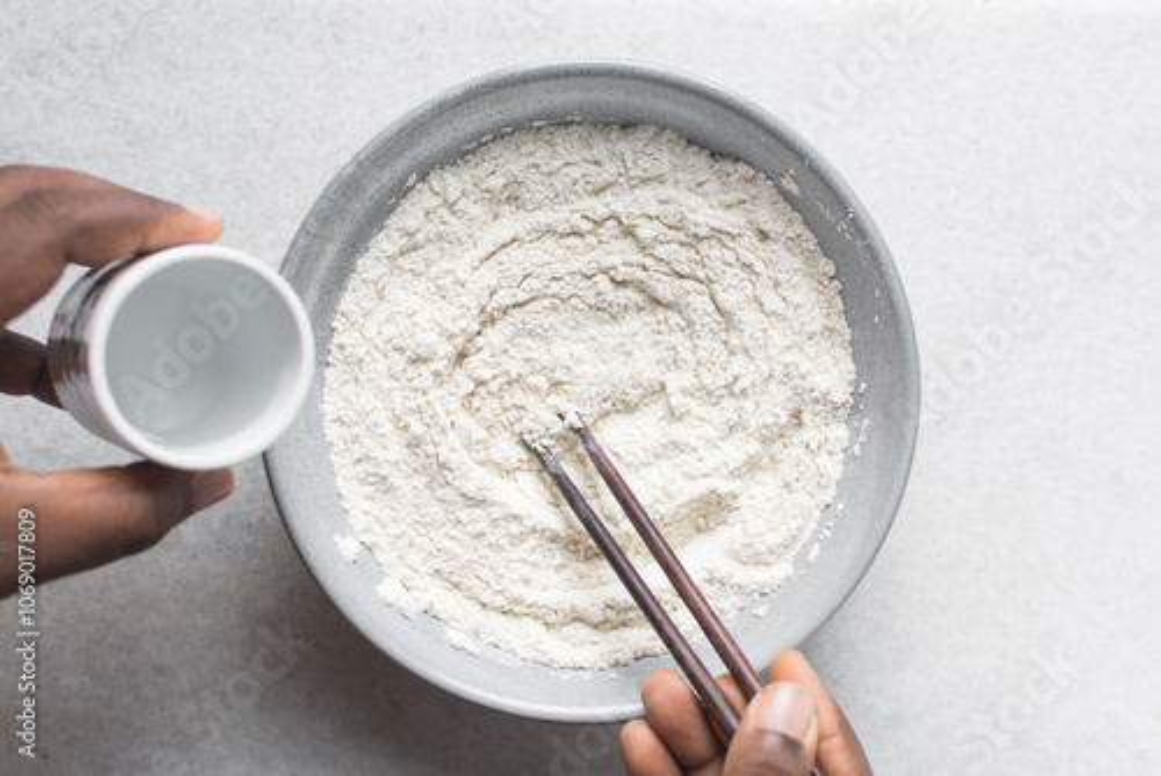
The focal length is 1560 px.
Q1. How far from the bowl rim at 727,105 is the pair of chopsticks at 644,591? Use cm. Format: JSON
A1. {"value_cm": 15.6}

Q2. how far away is the grey ceramic bowl at 714,133 from the white ceramic cup at 184,356
Use cm. Format: JSON
A2. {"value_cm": 18.4}

Q3. Say whether the white ceramic cup at 184,356 is located less than 20 cm from the camera that shot this. Format: JSON
A3. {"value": false}

Q4. Range to the grey ceramic bowl at 714,133? Use cm. Format: JSON
A4. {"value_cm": 51.2}

